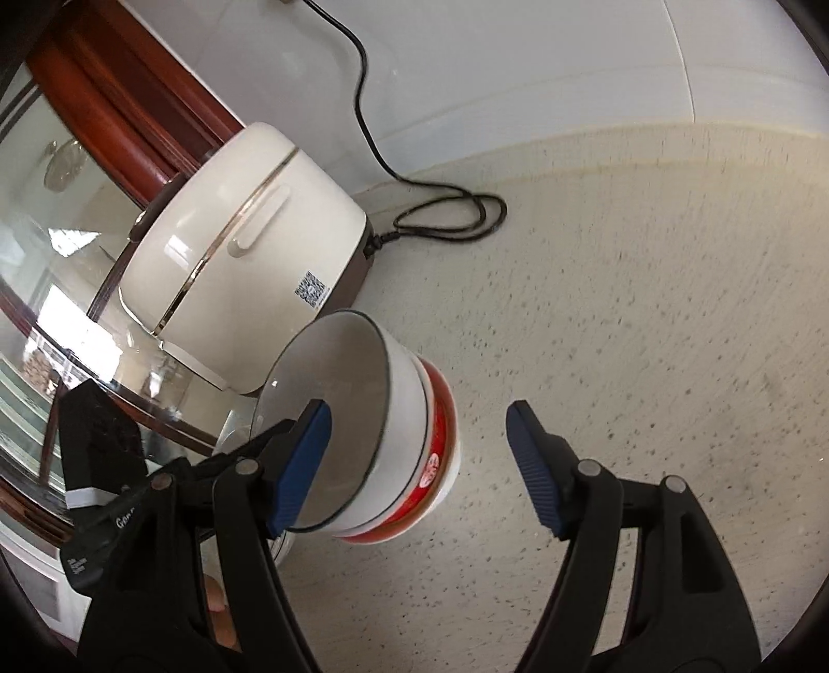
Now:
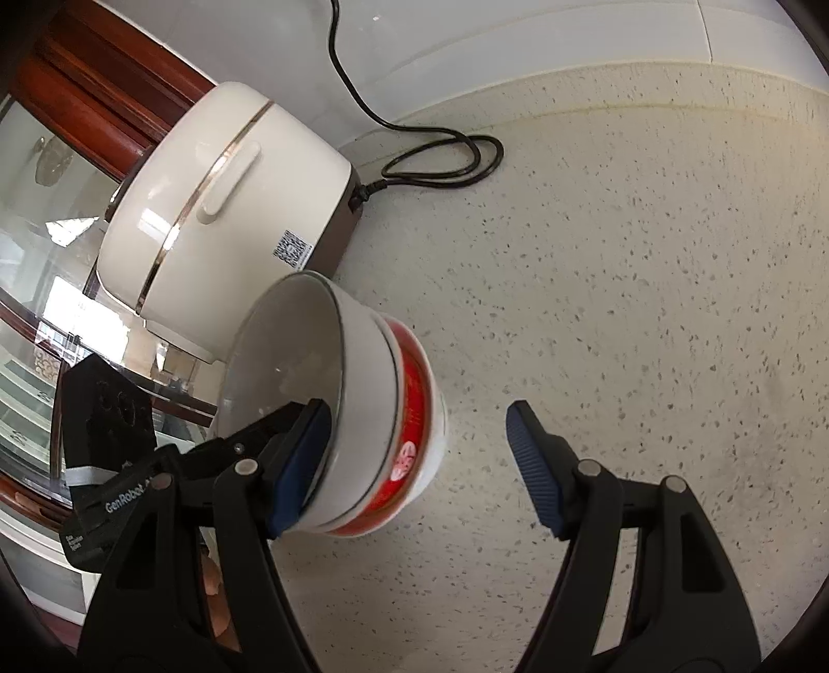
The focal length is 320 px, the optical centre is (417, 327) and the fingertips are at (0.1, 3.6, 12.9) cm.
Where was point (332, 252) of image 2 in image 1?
[347, 296]
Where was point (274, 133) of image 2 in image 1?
[301, 179]
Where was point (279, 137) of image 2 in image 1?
[305, 183]
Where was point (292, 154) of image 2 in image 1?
[316, 200]
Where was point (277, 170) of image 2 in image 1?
[304, 213]
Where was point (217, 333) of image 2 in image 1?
[234, 362]
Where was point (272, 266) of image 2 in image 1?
[294, 303]
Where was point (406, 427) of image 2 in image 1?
[433, 442]
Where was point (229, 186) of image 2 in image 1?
[261, 224]
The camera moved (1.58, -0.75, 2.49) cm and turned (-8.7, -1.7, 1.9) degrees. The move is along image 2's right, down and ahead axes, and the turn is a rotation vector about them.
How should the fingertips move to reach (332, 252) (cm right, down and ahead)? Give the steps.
Match in image 1: (347, 296)
Lens distortion: too large to triangulate
Depth ≈ 29.3 cm
Right of the camera ≈ -8.1 cm
Down from the camera ≈ -7.1 cm
From the fingertips = (right, down, depth) - fingertips = (-8.1, -7.1, 29.3) - (0.1, 3.6, 12.9) = (-8.2, -10.7, 16.4) cm
Between the fingers? no
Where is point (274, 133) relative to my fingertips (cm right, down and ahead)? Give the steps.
Match in image 1: (301, 179)
Lens distortion: too large to triangulate
Depth ≈ 22.0 cm
Right of the camera ≈ -12.4 cm
Down from the camera ≈ -16.8 cm
From the fingertips = (right, down, depth) - fingertips = (-12.4, -16.8, 22.0) - (0.1, 3.6, 12.9) = (-12.5, -20.4, 9.1) cm
Between the fingers? no
